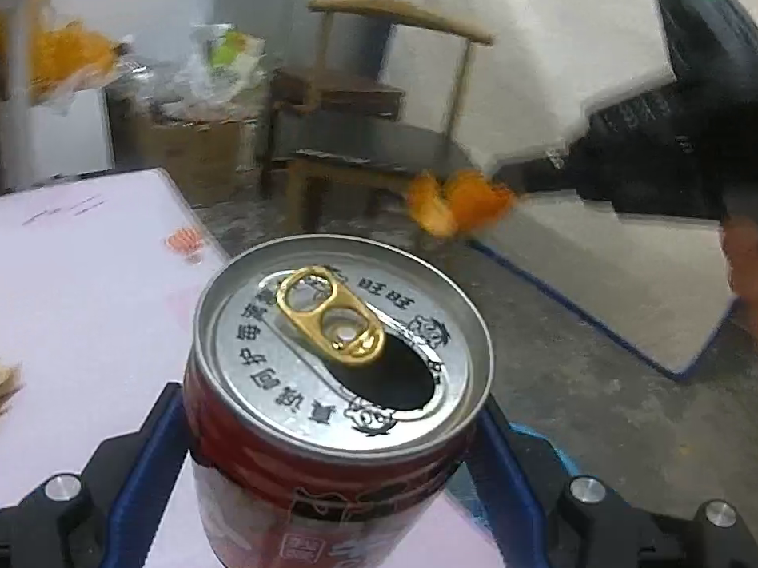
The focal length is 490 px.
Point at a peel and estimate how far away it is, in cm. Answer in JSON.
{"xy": [453, 206], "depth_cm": 23.2}
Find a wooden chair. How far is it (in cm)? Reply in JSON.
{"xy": [370, 127], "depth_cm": 110.3}
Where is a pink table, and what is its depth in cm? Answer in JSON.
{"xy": [61, 278], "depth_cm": 35.0}
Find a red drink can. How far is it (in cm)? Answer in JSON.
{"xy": [330, 438], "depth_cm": 8.1}
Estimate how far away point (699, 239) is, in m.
1.009
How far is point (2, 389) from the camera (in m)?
0.247
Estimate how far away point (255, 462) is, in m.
0.084
